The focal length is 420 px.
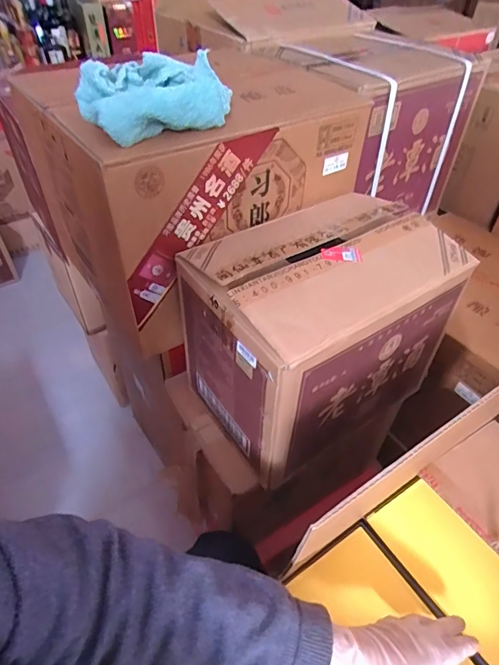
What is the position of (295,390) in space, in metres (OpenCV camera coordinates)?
(0.050, 0.062, 0.454)

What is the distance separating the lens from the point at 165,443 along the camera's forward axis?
1076mm

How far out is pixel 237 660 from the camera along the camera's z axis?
0.296 meters

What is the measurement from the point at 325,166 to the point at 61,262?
71.4 cm

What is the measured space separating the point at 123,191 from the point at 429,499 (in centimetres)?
51.4

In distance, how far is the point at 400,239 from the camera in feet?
1.848

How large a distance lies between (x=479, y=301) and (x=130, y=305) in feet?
2.004

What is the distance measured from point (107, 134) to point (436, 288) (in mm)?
415

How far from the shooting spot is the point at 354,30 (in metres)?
0.952

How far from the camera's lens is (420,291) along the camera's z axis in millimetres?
504

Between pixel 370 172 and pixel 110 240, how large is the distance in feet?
1.593

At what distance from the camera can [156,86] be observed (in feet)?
1.530

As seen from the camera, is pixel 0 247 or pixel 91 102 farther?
pixel 0 247

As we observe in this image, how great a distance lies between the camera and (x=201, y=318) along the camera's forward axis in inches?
21.27

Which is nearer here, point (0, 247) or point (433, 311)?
point (433, 311)

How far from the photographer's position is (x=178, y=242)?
1.835ft

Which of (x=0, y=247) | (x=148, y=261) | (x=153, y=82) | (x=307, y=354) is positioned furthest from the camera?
(x=0, y=247)

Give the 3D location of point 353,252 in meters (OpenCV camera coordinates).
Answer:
(0.132, -0.102, 0.535)

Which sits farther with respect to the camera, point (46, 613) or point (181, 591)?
point (181, 591)

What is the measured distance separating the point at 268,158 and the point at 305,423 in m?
0.348

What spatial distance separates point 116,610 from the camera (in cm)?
28.6

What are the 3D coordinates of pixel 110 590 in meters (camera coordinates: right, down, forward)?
(-0.095, 0.177, 0.290)

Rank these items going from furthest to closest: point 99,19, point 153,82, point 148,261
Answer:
point 99,19
point 148,261
point 153,82
